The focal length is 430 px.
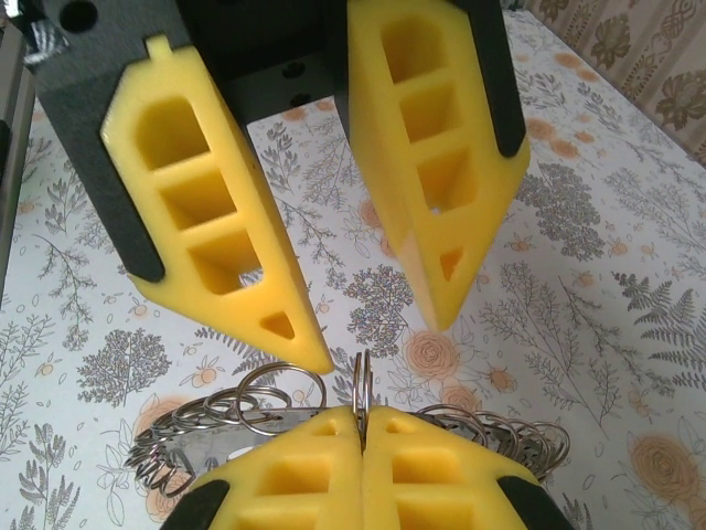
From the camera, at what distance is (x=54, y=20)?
0.223 ft

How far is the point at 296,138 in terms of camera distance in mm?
468

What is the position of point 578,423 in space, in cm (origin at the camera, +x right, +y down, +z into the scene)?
(16.0, 11.4, 30.6)

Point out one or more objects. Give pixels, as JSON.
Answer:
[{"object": "coiled keyring", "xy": [265, 400]}]

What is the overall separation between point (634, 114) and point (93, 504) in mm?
673

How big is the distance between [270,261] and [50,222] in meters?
0.402

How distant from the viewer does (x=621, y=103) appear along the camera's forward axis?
1.806 feet

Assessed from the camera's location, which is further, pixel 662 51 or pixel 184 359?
pixel 662 51

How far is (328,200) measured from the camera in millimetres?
417

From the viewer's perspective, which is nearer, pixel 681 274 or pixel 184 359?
pixel 184 359

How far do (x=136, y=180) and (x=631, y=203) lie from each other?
19.43 inches

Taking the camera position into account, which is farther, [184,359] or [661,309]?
[661,309]

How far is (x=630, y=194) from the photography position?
450mm

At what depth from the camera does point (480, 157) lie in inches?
3.08

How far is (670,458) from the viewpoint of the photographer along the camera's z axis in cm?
29.6

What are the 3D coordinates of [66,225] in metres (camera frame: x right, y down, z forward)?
(-0.258, -0.035, 0.380)

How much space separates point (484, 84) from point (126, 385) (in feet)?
1.031

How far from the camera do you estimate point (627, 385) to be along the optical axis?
325 mm
